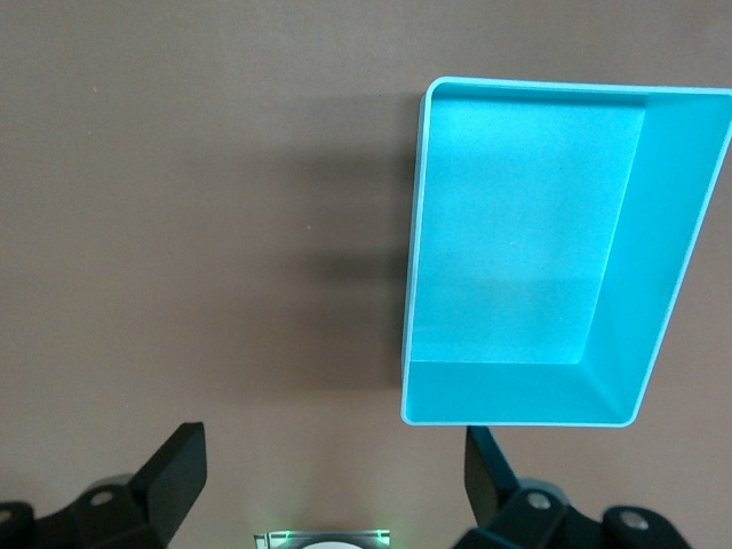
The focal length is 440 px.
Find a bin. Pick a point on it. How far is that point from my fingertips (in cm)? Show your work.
Where the fingertips would meet: at (339, 437), depth ≈ 16.4 cm
Bin: at (675, 229), depth ≈ 39.2 cm
Forward = object depth − fingertip depth = 39.2 − 16.4 = 22.8 cm
Right of the fingertips ≈ 28.5 cm
Down from the fingertips ≈ -10.2 cm
Distance = √(forward² + right² + down²) = √(22.8² + 28.5² + (-10.2)²) = 37.9 cm
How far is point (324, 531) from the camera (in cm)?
64.2
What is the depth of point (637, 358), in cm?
43.7
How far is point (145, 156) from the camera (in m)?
0.433
